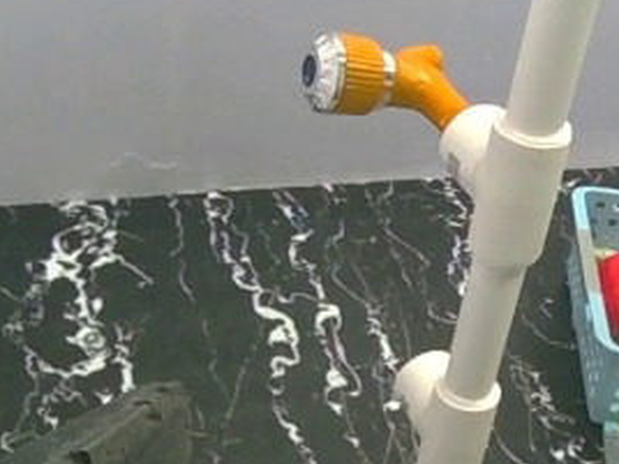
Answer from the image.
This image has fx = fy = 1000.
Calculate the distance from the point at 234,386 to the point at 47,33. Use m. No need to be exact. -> 0.31 m
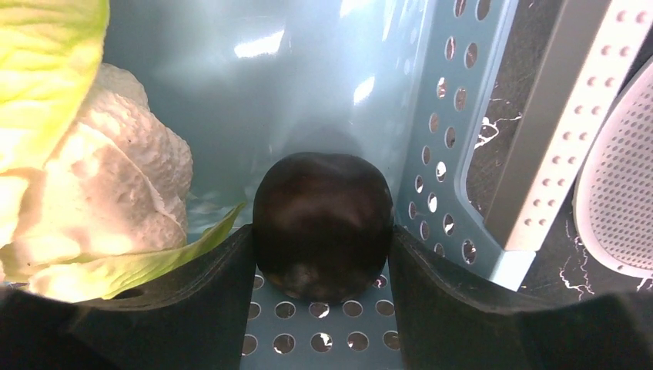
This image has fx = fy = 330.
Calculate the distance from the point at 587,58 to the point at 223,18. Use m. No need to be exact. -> 0.12 m
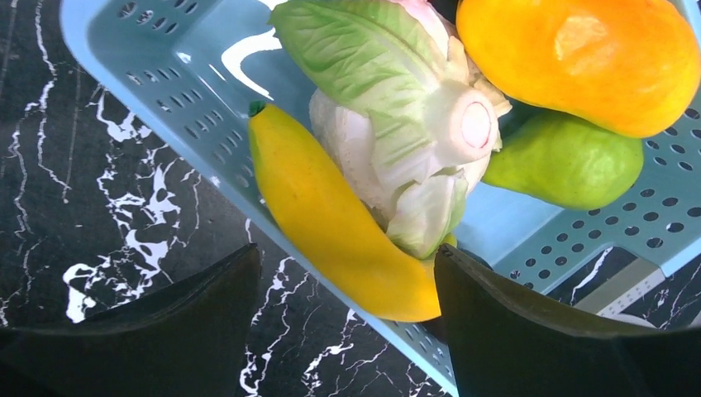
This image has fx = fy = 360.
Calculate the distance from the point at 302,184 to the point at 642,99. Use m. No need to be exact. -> 0.15 m
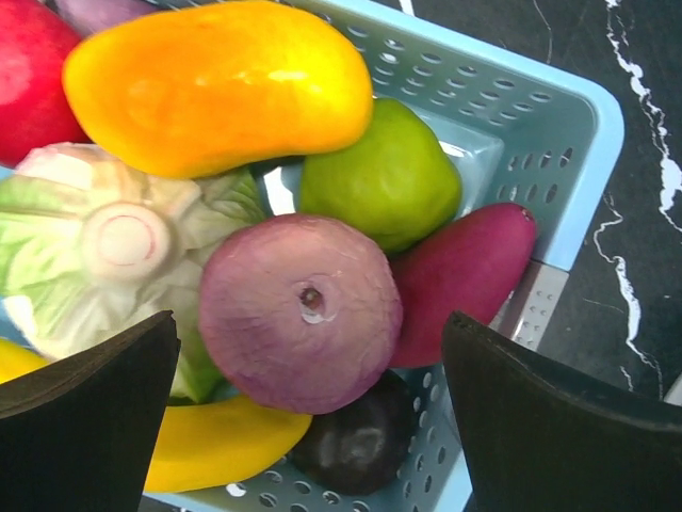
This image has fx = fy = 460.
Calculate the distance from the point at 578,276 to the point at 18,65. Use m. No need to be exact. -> 0.29 m
